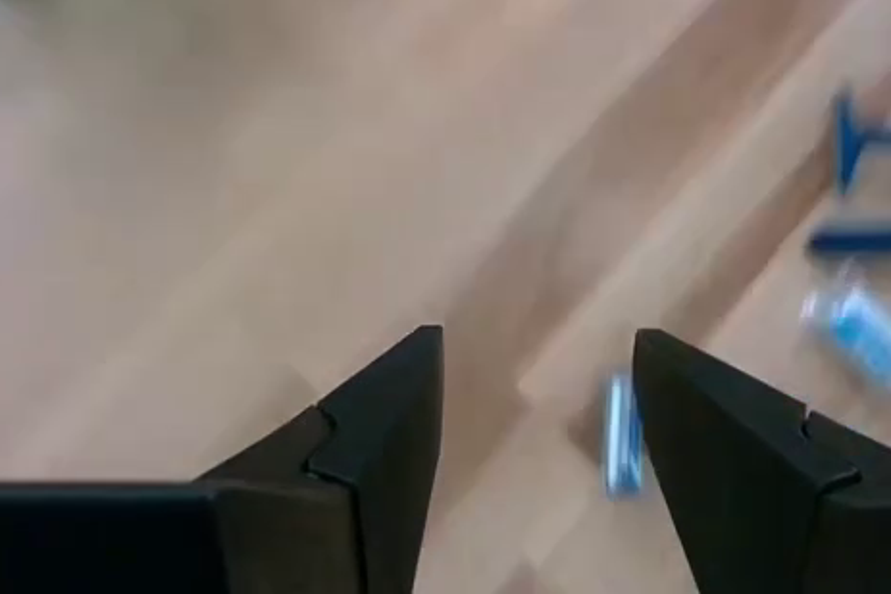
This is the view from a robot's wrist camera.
the blue-bristled toothbrush at pixel (863, 327) left/right of gripper = right
jaw tips to the blue-bristled toothbrush at pixel (863, 327) forward along the gripper's axis = 4 inches
